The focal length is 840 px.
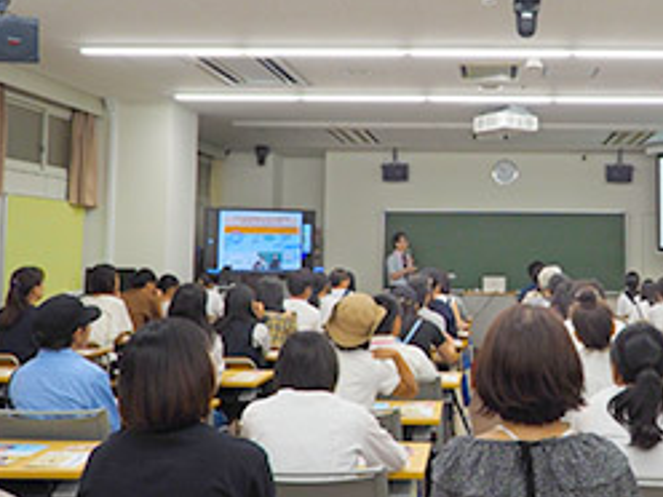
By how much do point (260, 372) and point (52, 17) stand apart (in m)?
3.10

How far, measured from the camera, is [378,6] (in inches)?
219

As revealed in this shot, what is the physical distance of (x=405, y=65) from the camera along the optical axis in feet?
23.5

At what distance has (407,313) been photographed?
5.72m

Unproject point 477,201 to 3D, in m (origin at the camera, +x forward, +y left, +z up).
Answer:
(12.54, -2.20, 0.70)

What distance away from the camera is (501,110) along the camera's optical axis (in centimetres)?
855

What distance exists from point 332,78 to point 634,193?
624 cm

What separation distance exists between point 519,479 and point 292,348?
1264 mm

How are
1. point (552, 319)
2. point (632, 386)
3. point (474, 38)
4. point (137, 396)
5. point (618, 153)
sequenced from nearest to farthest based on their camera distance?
1. point (552, 319)
2. point (137, 396)
3. point (632, 386)
4. point (474, 38)
5. point (618, 153)

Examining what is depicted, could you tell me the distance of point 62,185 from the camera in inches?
353

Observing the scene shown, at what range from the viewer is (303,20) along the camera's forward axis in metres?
5.99

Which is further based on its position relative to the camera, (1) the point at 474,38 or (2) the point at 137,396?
(1) the point at 474,38

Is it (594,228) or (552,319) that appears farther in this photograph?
(594,228)

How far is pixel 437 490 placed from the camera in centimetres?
159

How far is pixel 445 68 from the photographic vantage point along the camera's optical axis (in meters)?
7.18

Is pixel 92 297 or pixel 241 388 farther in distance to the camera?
pixel 92 297

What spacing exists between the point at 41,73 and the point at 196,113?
2.04 m

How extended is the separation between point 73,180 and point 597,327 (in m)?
6.37

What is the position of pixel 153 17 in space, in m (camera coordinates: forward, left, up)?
(6.16, 1.20, 1.62)

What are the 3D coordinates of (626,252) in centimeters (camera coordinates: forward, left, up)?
(1206, -440, -7)

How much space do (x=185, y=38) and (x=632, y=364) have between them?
16.7 feet

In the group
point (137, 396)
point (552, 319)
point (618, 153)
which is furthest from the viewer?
point (618, 153)

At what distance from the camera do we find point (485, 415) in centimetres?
169
